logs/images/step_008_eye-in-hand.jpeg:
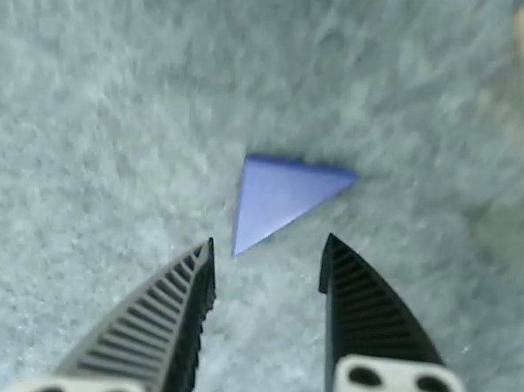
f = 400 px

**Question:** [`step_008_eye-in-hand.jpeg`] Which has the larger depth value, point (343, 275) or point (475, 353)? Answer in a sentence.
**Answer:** I'd go with point (475, 353).

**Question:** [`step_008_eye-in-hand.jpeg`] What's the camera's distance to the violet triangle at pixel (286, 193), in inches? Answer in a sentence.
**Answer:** The violet triangle at pixel (286, 193) sits about 6.5 in away.

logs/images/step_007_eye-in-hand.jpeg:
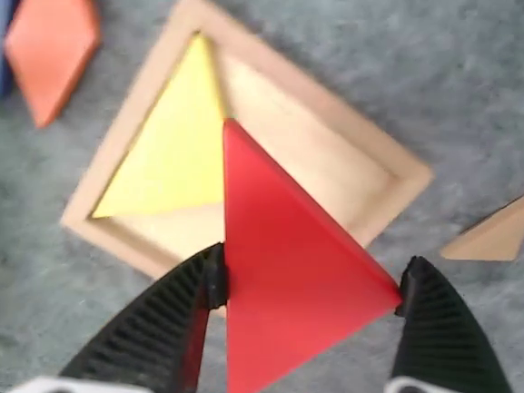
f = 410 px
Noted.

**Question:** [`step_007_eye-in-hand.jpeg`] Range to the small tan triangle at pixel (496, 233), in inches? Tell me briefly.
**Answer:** Depth: 7.6 in.

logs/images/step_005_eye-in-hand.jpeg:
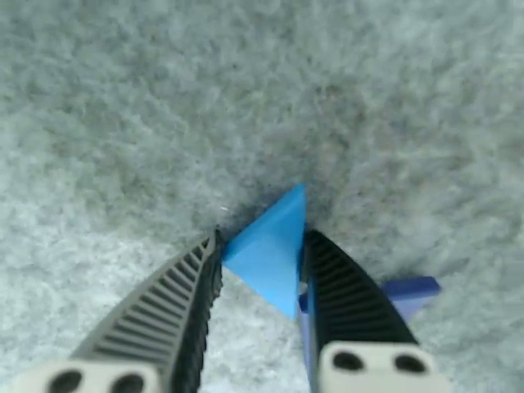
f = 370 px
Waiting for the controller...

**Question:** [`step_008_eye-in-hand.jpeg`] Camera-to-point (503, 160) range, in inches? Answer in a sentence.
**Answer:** Its depth is about 6.7 in.

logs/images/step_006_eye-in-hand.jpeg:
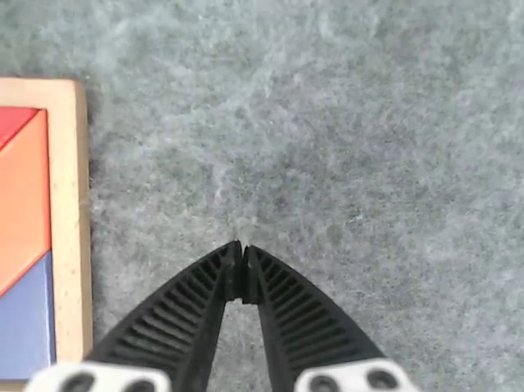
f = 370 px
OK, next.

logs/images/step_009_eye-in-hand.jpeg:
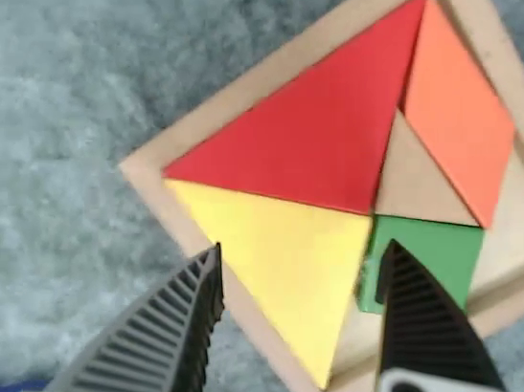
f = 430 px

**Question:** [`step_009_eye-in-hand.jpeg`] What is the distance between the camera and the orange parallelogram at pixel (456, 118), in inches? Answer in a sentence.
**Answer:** It's about 4.9 in away.

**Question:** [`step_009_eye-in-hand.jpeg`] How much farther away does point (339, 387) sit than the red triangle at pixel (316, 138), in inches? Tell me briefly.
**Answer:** Looks like 1.0 in.

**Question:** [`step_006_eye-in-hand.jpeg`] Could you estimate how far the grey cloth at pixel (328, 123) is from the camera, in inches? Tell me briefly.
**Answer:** Somewhere near 5.4 in.

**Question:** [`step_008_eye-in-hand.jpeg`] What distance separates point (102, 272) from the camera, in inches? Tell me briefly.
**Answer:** Close to 7.2 in.

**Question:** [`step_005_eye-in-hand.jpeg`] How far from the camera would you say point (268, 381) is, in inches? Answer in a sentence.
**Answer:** It's roughly 5.9 in from the lens.

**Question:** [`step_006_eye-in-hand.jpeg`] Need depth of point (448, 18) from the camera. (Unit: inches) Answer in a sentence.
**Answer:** I'd estimate 5.3 in.

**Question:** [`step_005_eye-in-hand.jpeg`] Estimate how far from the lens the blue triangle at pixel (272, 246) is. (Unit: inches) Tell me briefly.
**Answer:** 4.2 in, roughly.

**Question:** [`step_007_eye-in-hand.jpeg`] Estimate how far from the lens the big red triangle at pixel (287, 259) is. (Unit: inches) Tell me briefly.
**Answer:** Close to 4.4 in.

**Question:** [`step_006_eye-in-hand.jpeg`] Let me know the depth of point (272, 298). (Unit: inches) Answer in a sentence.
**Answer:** I'd estimate 4.0 in.

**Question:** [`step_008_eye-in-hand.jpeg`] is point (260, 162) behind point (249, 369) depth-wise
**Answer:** No.

